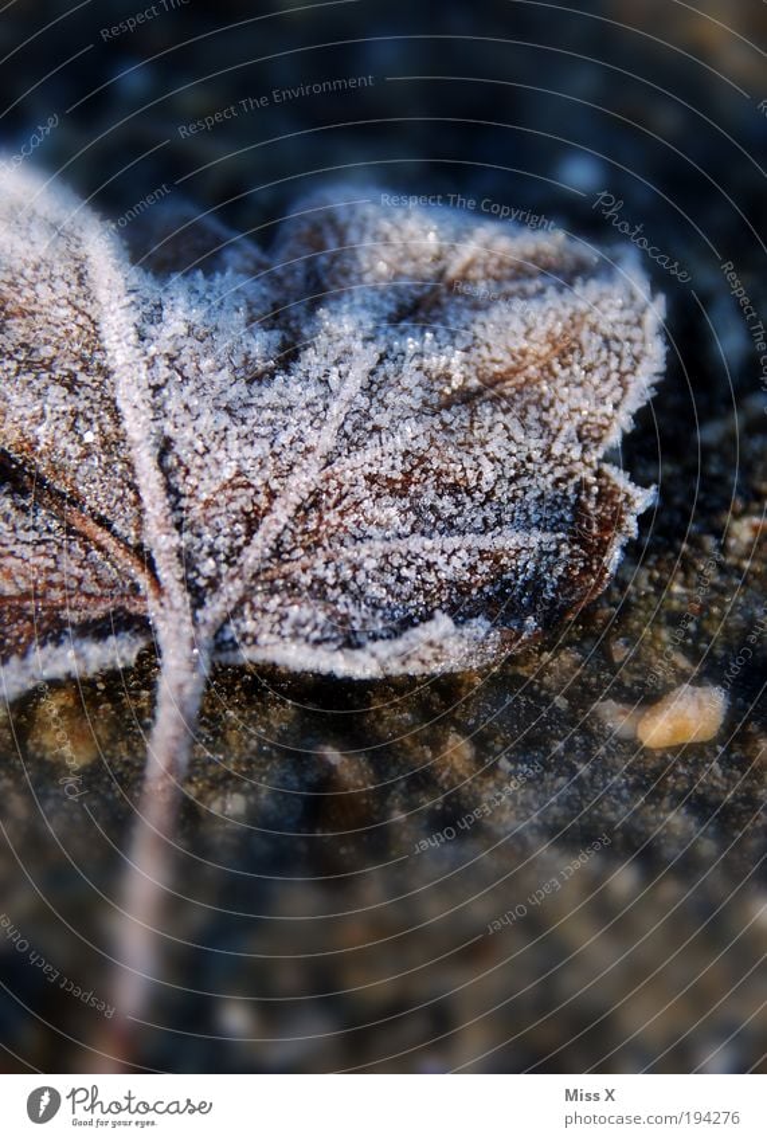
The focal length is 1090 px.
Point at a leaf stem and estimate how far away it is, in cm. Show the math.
Pixel: (153, 849)
Edges: (117, 1070), (190, 639)
Apparent size = sqrt((190 - 117)^2 + (1070 - 639)^2) = 437 px
Real size ≈ 3.2 cm
Distance from the camera = focal length * real size / apparent size = 1090 * 3.2 / 437 = 8.0 cm
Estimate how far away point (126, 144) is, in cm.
8.8
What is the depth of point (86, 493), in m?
0.07
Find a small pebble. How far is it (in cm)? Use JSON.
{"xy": [684, 717], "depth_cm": 8.1}
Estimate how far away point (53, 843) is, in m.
0.08
